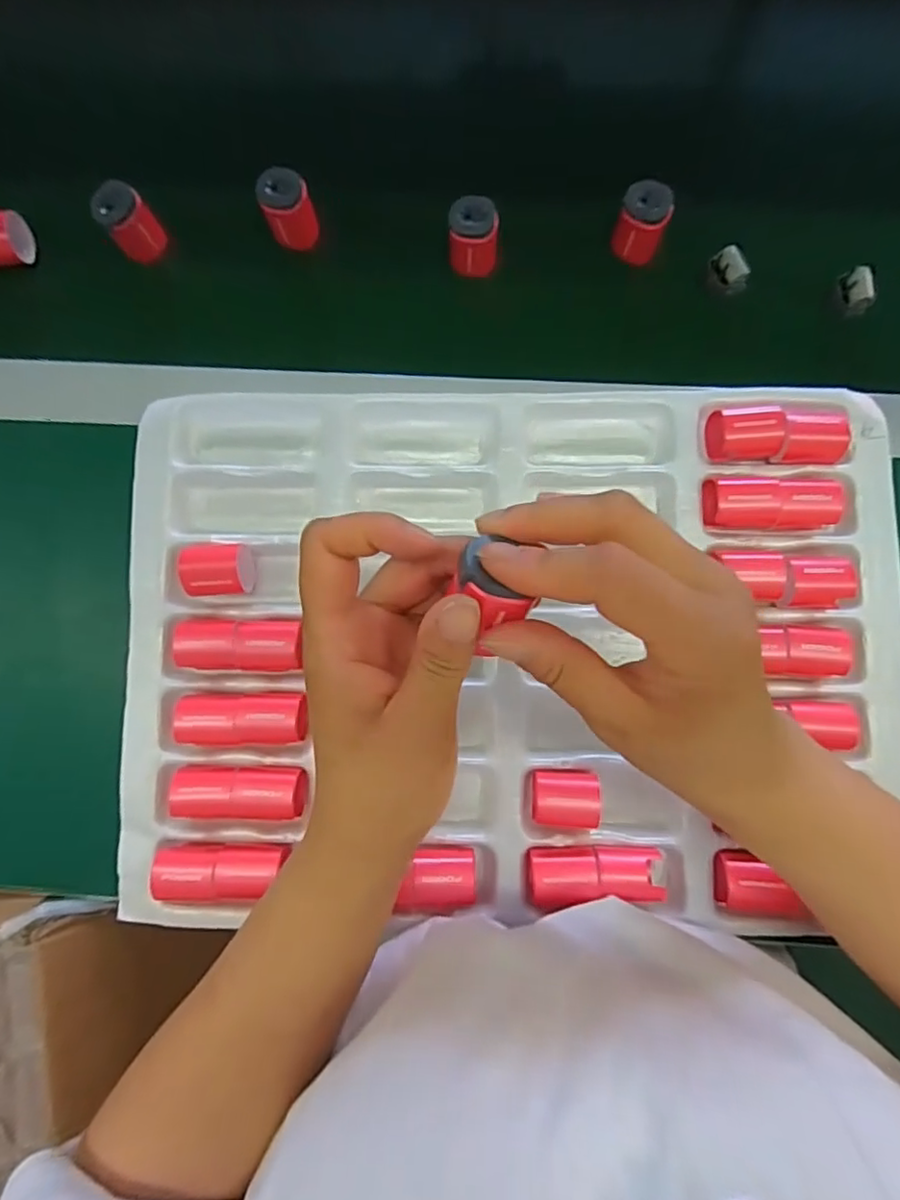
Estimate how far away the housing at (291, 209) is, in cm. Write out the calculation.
Endpoints: (273, 167), (304, 252)
Physical size ≈ 5.9 cm
Size in pixels = √((304 - 273)² + (252 - 167)²) = 90 px
Focal length ≈ 610 px
Depth = focal length × physical size / size in pixels = 610 × 5.9 / 90 = 40.0 cm
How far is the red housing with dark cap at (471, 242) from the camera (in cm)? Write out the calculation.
Endpoints: (473, 195), (473, 278)
Physical size ≈ 5.4 cm
Size in pixels = 278 - 195 = 83 px
Depth = focal length × physical size / size in pixels = 610 × 5.4 / 83 = 39.7 cm
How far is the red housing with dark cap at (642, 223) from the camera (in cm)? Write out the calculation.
Endpoints: (657, 181), (626, 264)
Physical size ≈ 5.7 cm
Size in pixels = √((657 - 626)² + (264 - 181)²) = 89 px
Depth = focal length × physical size / size in pixels = 610 × 5.7 / 89 = 39.1 cm
